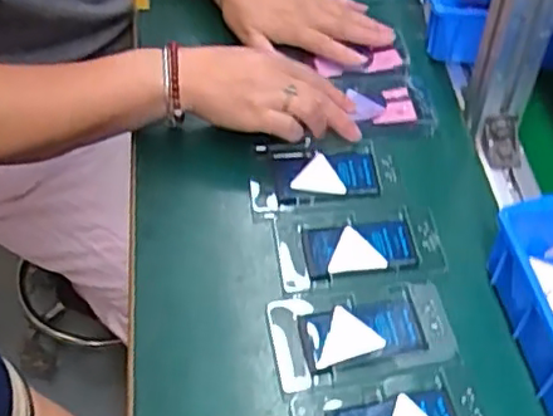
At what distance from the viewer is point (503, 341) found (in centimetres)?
51.5

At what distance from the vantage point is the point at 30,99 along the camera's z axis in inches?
23.37

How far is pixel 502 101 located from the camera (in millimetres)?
603

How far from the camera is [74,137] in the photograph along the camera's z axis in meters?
0.604

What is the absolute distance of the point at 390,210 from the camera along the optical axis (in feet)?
1.903

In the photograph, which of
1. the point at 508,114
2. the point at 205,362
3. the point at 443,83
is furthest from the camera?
the point at 443,83

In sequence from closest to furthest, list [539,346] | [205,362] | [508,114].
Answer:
[539,346] < [205,362] < [508,114]

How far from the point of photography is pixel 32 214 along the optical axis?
0.830m

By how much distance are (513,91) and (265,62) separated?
21.0 centimetres

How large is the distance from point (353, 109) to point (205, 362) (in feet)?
0.902

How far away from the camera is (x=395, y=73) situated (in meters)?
0.688

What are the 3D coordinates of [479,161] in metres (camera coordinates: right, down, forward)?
(0.184, -0.042, 0.632)

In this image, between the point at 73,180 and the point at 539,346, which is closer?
the point at 539,346

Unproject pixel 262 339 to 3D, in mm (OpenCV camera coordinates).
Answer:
(-10, 95, 511)

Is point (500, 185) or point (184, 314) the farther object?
point (500, 185)

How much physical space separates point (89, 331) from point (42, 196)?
0.434 metres

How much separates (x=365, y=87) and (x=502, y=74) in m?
0.138

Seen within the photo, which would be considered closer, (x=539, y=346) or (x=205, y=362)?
(x=539, y=346)

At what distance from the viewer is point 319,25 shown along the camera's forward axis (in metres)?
0.711

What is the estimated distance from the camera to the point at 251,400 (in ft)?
1.591

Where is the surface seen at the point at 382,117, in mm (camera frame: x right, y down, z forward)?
(99, -83, 655)

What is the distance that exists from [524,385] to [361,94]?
1.028 ft

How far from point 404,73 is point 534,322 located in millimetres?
309
